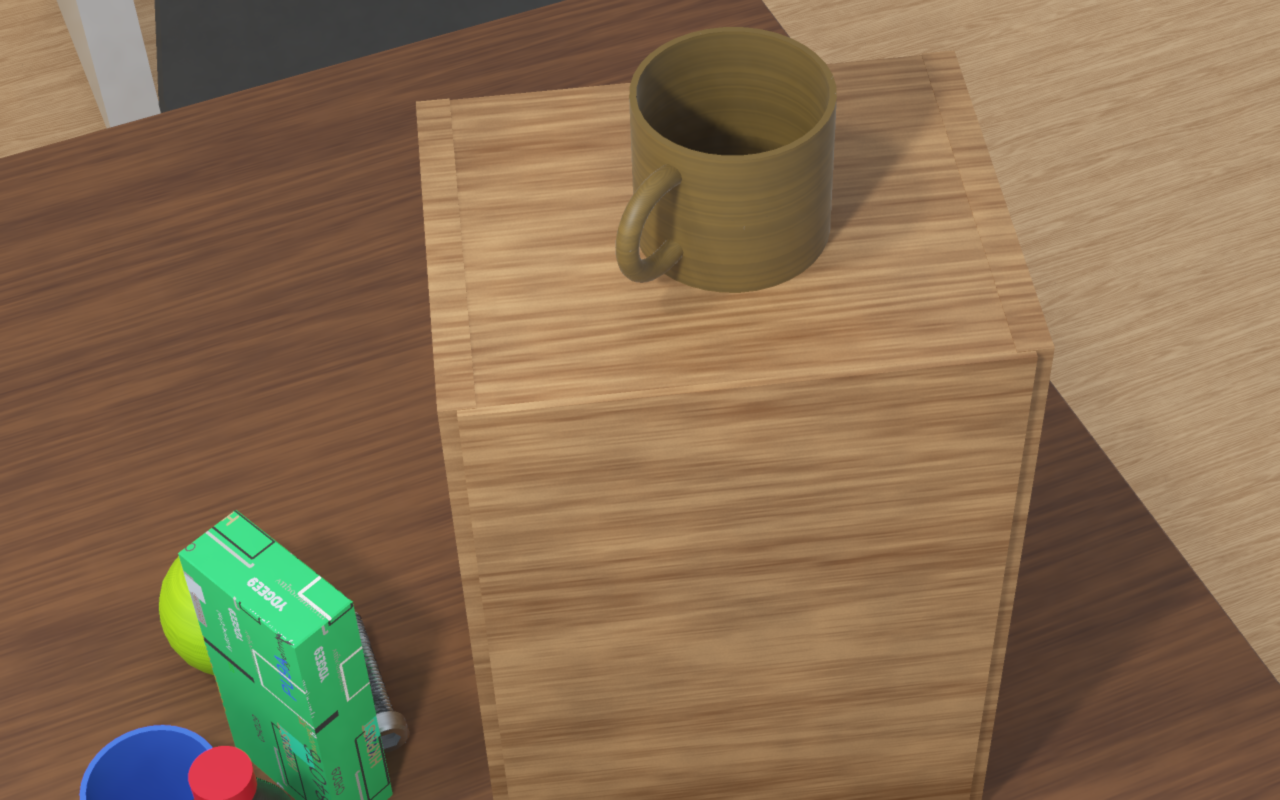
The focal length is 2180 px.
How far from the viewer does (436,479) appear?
1356 mm

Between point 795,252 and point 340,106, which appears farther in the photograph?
point 340,106

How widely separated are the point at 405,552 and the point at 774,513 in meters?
0.403

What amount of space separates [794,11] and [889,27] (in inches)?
5.03

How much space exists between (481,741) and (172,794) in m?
0.171

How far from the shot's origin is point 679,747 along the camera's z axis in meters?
1.101

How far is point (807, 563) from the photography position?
100.1 centimetres

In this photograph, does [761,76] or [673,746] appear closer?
[761,76]

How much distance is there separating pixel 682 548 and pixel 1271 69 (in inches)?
78.90

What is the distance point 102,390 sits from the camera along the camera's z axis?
4.645 ft

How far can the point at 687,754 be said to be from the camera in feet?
3.629

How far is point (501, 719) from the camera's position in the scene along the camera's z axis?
1065mm

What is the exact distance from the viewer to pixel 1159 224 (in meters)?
2.577

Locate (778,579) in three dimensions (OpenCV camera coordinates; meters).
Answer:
(0.064, 0.083, 1.008)

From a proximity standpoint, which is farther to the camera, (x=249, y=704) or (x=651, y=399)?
(x=249, y=704)

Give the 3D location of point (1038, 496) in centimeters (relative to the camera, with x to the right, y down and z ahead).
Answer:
(24.4, 5.9, 133.3)

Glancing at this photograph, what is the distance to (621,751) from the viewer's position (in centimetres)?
109.7

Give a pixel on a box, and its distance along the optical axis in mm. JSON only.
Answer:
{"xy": [286, 664], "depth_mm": 1077}
